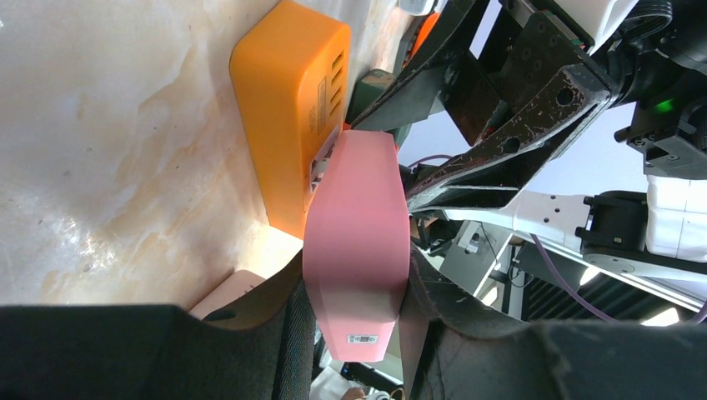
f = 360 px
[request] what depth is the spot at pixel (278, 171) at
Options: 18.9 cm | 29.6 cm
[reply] 18.9 cm
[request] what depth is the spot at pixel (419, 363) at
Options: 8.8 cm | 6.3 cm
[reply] 8.8 cm
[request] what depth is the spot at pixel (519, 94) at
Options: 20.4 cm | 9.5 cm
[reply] 20.4 cm
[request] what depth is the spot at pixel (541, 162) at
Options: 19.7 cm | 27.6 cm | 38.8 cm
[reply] 19.7 cm
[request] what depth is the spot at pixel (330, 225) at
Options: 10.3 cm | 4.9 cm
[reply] 10.3 cm
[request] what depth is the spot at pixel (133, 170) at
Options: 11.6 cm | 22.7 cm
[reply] 11.6 cm
